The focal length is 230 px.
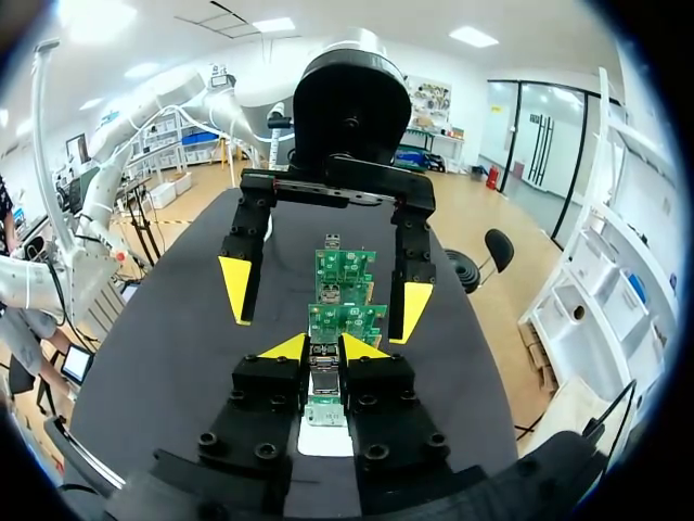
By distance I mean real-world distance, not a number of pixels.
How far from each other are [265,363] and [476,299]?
169.3cm

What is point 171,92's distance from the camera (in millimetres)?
361

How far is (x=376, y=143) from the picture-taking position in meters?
0.13

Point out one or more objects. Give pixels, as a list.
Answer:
- small metal optical module (324, 382)

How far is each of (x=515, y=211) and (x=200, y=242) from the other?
388.2 centimetres

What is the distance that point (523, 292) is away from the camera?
4.622 feet

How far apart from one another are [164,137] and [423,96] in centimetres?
518.0

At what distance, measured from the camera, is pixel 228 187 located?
2.77m

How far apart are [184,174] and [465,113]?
16.843 feet

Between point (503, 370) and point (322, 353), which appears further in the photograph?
point (503, 370)

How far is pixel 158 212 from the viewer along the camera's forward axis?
229.9 centimetres

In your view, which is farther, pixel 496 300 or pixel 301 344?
pixel 496 300

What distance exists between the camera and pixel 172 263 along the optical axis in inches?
17.00

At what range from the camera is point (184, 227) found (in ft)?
6.47

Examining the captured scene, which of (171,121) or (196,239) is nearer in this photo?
(196,239)

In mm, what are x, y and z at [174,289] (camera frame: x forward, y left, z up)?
(371, 317, -69)

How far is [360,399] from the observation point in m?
0.06

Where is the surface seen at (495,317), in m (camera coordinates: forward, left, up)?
(1.248, -1.097, -0.430)
